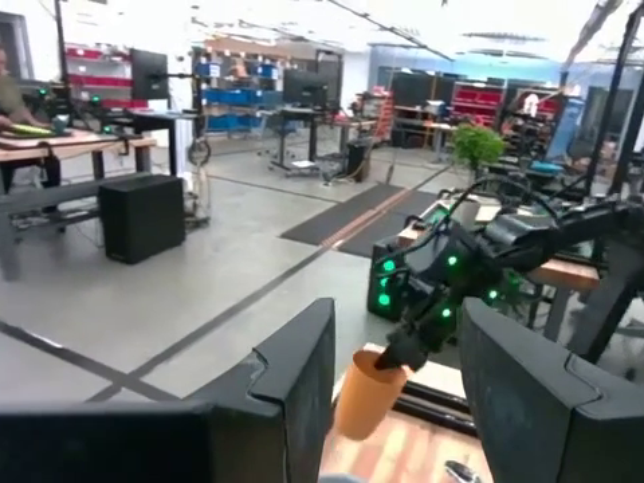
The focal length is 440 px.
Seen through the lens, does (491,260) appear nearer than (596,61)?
Yes

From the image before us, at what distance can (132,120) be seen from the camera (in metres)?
4.18

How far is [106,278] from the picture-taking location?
3.24 meters

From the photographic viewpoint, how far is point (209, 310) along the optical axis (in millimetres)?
2880

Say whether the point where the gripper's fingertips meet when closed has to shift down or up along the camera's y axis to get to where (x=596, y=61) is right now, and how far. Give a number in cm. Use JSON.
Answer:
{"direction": "up", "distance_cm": 203.8}

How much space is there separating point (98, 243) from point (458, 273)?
3854mm

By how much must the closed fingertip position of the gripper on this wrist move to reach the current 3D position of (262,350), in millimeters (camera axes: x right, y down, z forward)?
(-31, -1, -32)

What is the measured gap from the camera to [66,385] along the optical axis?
217.8cm

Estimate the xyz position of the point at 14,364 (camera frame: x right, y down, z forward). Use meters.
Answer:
(-1.531, 0.616, 2.316)

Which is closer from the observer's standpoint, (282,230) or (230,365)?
(230,365)

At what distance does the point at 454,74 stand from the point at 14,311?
5.06 m

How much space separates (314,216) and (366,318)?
84.11 inches

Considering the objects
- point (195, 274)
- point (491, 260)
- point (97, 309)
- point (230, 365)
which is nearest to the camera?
point (491, 260)

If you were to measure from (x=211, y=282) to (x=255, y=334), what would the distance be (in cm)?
79.1

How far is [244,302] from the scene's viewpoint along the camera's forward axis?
301.0cm

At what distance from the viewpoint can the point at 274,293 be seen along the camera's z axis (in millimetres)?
3156

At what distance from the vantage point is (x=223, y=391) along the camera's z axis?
64 mm

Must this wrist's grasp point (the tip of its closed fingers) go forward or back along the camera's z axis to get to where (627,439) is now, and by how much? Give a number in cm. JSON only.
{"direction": "back", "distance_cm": 6.3}

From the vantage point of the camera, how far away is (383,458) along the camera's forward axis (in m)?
0.69

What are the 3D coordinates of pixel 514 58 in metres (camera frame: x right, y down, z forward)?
(2.314, -2.203, 4.998)

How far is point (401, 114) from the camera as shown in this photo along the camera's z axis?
19.111 ft

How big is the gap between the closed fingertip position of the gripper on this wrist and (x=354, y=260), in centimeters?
364.9

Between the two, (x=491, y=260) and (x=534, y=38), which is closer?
(x=491, y=260)

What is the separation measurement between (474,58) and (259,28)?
276.4 centimetres

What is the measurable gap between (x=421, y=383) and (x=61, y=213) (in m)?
3.94

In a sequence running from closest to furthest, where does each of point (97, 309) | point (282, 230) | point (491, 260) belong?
point (491, 260) < point (97, 309) < point (282, 230)

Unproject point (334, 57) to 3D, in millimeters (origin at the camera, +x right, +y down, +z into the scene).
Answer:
(180, -2423, 5724)
